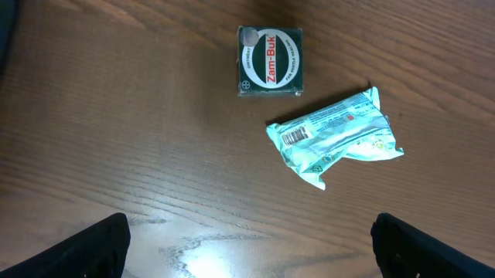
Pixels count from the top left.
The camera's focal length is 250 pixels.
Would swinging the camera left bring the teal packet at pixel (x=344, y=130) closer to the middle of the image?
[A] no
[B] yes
A
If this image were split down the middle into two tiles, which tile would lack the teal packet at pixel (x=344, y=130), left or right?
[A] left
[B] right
A
